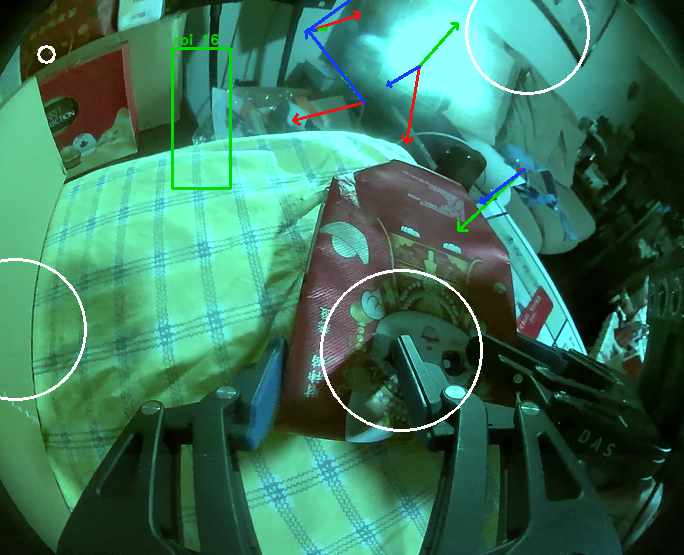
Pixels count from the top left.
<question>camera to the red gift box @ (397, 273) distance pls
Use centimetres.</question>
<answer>roughly 14.3cm</answer>
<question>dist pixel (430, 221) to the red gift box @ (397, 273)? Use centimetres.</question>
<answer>roughly 5.3cm</answer>
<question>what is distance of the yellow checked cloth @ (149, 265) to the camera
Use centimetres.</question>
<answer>roughly 12.7cm</answer>
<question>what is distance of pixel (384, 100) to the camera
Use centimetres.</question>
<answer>roughly 49.3cm</answer>
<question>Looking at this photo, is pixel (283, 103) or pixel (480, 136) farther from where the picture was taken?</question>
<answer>pixel (480, 136)</answer>
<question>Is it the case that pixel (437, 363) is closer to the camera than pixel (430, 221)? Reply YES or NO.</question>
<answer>YES</answer>
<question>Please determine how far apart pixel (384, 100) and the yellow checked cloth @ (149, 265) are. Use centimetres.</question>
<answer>roughly 57.3cm</answer>
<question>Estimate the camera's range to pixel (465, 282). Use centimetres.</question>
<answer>roughly 15.8cm</answer>
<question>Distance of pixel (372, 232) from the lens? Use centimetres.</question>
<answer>roughly 14.7cm</answer>
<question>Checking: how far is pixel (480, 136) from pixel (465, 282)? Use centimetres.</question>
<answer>roughly 91.0cm</answer>
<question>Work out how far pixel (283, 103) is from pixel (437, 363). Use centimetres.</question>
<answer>roughly 58.0cm</answer>
